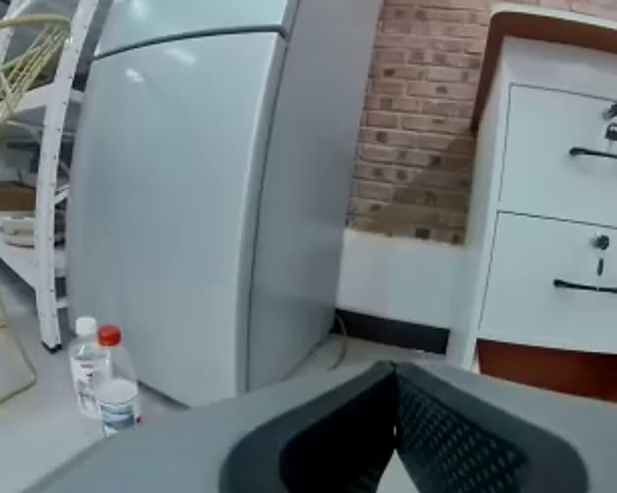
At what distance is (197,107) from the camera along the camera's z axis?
0.462m

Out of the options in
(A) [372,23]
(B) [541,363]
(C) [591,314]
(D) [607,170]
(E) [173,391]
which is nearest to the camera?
(D) [607,170]

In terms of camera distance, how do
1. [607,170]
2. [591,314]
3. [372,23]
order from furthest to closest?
[372,23] → [591,314] → [607,170]

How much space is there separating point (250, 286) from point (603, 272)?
545 millimetres

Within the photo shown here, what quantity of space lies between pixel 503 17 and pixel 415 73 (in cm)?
64.4

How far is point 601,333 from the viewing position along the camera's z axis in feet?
0.994

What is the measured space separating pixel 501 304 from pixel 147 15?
837 millimetres

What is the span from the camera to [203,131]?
1.511 ft

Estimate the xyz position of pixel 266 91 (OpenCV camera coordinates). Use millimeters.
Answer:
(-70, -225, 421)

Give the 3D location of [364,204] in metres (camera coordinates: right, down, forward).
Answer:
(0.184, -0.140, 0.987)

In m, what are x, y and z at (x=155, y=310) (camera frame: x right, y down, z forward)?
(-0.277, 0.117, 0.547)

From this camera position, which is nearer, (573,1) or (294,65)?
(294,65)

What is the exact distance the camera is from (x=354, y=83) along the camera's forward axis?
2.512 ft

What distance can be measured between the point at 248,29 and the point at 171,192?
0.939ft

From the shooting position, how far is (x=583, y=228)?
0.997ft

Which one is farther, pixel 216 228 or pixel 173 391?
pixel 173 391

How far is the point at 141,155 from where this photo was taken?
524 millimetres

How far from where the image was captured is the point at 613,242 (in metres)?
0.284

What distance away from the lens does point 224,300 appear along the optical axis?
477 mm

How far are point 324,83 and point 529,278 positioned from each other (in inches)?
21.75

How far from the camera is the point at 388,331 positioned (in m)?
0.943

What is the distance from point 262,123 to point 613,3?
4.260 feet

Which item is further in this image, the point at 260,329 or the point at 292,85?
the point at 260,329
